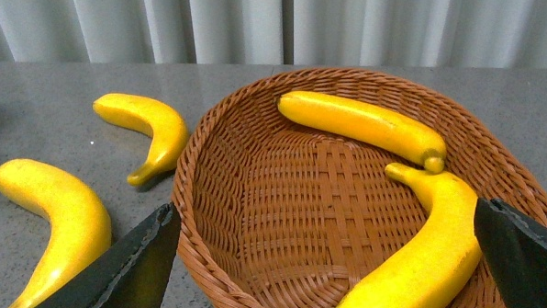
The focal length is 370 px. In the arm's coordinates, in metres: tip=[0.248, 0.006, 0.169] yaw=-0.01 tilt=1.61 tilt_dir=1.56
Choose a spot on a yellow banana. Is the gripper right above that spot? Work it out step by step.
Yellow banana: at (397, 298)
Going straight down, the gripper lands: below the picture
Error right in the picture ≈ 0.048 m
Error up in the picture ≈ 0.051 m
Picture right, in the arm's axes = (cos(yaw), sin(yaw)) = (cos(-0.01), sin(-0.01)) = (1.000, -0.010)
Picture up, in the arm's axes = (-sin(yaw), cos(yaw)) = (0.010, 1.000)
Move = error right × picture right + error up × picture up = 0.048 × (1.000, -0.010) + 0.051 × (0.010, 1.000) = (0.049, 0.051) m
Goal = tip + move = (0.248, 0.006) + (0.049, 0.051) = (0.297, 0.057) m
Distance to move = √(0.049² + 0.051²) = 0.071 m
Lined up (within 0.02 m)? 0.071 ≥ 0.02, so no
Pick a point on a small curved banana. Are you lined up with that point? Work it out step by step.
Small curved banana: at (149, 116)
Going straight down, the gripper lands: below the picture
Error right in the picture ≈ -0.164 m
Error up in the picture ≈ 0.281 m
Picture right, in the arm's axes = (cos(yaw), sin(yaw)) = (cos(-0.01), sin(-0.01)) = (1.000, -0.010)
Picture up, in the arm's axes = (-sin(yaw), cos(yaw)) = (0.010, 1.000)
Move = error right × picture right + error up × picture up = -0.164 × (1.000, -0.010) + 0.281 × (0.010, 1.000) = (-0.161, 0.283) m
Goal = tip + move = (0.248, 0.006) + (-0.161, 0.283) = (0.087, 0.289) m
Distance to move = √((-0.161)² + 0.283²) = 0.326 m
Lined up (within 0.02 m)? 0.326 ≥ 0.02, so no
